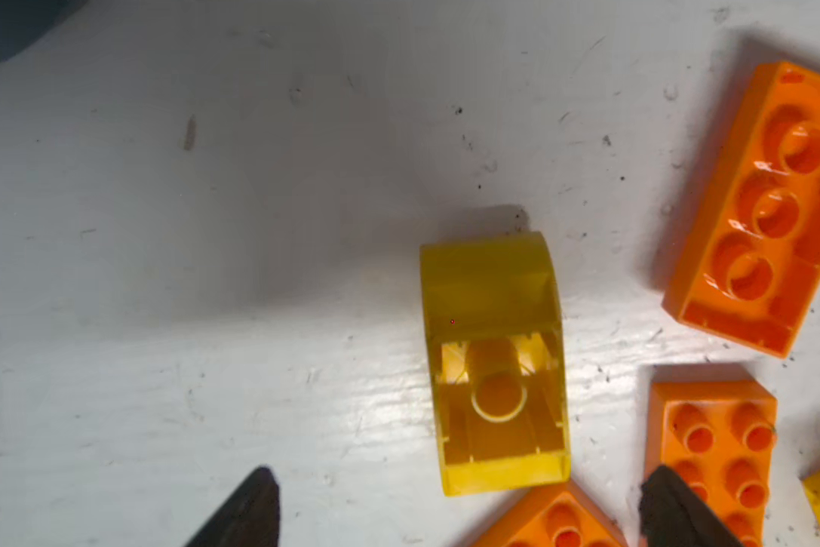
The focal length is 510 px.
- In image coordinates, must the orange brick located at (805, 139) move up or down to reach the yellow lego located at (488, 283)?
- down
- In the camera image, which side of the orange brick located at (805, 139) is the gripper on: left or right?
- left
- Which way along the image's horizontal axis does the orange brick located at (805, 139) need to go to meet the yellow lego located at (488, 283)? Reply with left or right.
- left
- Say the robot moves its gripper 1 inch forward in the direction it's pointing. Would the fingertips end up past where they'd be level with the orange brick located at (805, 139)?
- no
